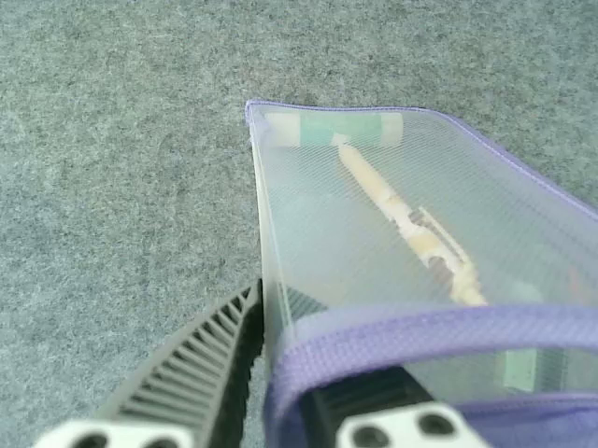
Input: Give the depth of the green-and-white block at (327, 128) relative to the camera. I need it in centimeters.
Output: The green-and-white block at (327, 128) sits about 26.5 centimetres away.
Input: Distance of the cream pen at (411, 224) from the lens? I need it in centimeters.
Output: 23.2 centimetres from the camera.
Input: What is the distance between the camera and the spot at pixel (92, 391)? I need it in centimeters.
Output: 24.4 centimetres.
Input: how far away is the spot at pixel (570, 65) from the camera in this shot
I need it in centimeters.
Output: Roughly 28.4 centimetres.
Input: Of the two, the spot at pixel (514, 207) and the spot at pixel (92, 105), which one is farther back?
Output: Looks like the spot at pixel (92, 105).
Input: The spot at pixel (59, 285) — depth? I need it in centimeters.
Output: The depth is 25.8 centimetres.
